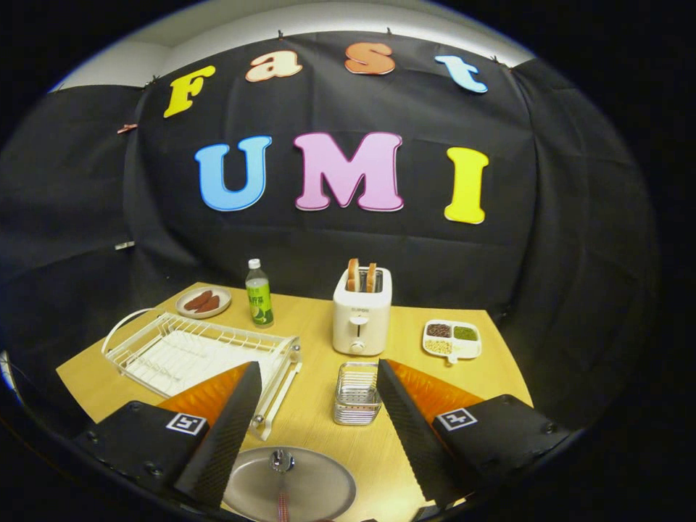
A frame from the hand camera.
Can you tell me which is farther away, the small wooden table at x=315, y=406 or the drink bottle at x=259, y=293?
The drink bottle lies farther out.

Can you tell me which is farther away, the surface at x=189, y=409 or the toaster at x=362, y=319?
The toaster at x=362, y=319 lies farther out.

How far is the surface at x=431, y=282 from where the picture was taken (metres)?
0.814m, roughly.

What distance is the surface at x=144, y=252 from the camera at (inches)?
That's 30.8in.

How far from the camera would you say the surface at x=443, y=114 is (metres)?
Somewhere near 0.604m.

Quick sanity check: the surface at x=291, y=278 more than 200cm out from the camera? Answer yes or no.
no

